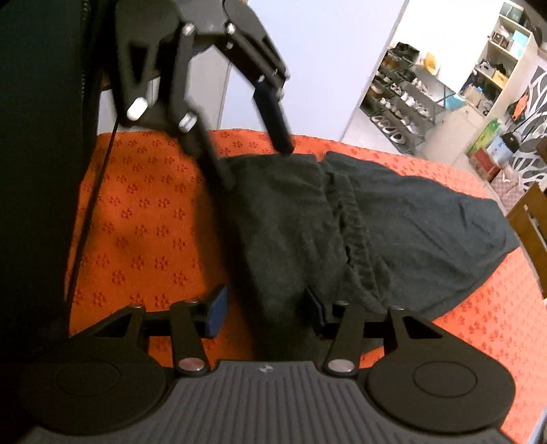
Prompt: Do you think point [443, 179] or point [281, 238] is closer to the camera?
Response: point [281, 238]

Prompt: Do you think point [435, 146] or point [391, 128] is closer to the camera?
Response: point [435, 146]

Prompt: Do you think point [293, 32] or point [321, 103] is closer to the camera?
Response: point [293, 32]

